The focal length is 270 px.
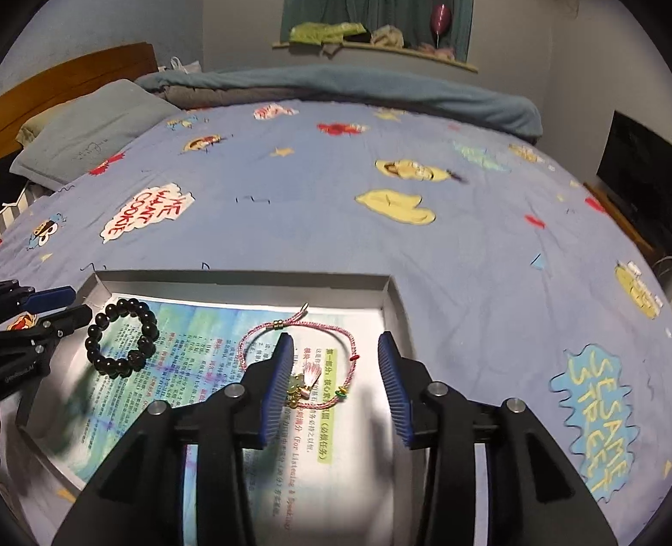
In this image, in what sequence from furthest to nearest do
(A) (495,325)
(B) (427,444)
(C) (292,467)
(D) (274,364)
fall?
(A) (495,325) → (C) (292,467) → (D) (274,364) → (B) (427,444)

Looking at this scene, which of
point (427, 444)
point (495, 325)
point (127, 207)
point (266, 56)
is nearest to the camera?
point (427, 444)

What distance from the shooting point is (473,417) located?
61 millimetres

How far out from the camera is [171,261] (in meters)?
0.243

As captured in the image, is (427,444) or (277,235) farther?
(277,235)

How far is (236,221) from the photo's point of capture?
29.2 centimetres

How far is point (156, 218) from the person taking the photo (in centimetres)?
30.2

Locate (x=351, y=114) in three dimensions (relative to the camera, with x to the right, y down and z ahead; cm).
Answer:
(5.1, -49.2, 71.8)

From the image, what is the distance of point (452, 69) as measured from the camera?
58.28 inches

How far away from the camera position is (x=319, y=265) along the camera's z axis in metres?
0.240

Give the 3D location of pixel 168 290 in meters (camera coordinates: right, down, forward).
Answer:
(-0.146, 0.015, 0.197)

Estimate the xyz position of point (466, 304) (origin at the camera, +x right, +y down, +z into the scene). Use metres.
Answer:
(0.112, 0.027, 0.206)

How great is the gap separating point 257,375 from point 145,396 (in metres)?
0.132

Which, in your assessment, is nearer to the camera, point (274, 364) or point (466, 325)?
point (274, 364)

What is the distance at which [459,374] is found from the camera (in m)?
0.160

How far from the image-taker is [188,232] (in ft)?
0.914

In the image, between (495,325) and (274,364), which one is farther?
(495,325)

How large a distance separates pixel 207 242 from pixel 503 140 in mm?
940

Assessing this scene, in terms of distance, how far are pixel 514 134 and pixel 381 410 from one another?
3.693 feet

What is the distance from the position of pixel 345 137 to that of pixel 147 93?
1.028 metres

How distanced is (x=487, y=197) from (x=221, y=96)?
104.6cm

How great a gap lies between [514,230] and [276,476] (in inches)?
14.64

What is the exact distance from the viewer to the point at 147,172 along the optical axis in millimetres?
426
